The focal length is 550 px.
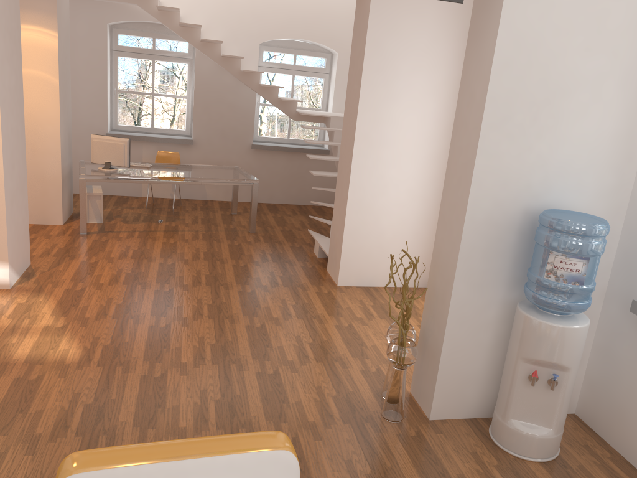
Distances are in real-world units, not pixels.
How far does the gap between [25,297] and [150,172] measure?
2748 millimetres

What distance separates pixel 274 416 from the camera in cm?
353

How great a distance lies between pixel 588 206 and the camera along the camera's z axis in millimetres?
3460

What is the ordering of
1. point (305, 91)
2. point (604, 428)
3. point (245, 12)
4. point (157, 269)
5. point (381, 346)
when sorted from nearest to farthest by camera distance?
point (604, 428) < point (381, 346) < point (157, 269) < point (245, 12) < point (305, 91)

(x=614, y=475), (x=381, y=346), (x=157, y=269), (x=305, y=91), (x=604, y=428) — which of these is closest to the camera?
(x=614, y=475)

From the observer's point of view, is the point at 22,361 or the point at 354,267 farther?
the point at 354,267

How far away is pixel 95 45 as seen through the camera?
831 centimetres

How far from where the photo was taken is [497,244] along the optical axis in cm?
340

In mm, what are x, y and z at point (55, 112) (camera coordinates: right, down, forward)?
(-3207, -1533, 6715)

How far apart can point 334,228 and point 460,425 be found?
9.62 ft

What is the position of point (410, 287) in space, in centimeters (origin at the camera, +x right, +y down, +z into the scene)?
(102, 54, 615)

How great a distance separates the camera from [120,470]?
6.59ft

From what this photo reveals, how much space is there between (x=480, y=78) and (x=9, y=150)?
404 cm

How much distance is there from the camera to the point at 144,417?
3.39 metres

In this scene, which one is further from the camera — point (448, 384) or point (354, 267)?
point (354, 267)

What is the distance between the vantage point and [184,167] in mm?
7796

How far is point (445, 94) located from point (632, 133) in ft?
8.06

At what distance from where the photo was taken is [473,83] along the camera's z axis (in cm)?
325

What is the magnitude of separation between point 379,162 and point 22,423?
3865mm

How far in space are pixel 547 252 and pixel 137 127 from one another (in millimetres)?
7576

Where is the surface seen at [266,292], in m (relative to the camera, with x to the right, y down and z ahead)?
(-0.52, 0.54, 5.56)

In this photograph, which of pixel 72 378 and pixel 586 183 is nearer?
pixel 586 183

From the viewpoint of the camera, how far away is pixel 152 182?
6.96 metres
